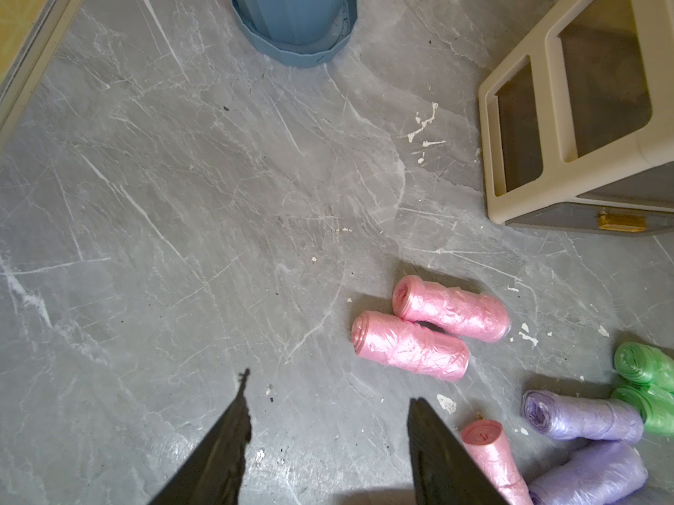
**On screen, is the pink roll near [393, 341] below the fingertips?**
no

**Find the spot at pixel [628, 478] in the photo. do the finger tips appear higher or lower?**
higher

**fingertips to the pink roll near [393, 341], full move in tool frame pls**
2.2 inches to the right, 3.3 inches down, 4.8 inches forward

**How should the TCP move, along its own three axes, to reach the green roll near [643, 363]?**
12.7 inches to the right, 5.5 inches down, 5.9 inches forward

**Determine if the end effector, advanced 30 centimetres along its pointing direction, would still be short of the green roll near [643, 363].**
no

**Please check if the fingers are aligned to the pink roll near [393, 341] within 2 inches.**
no

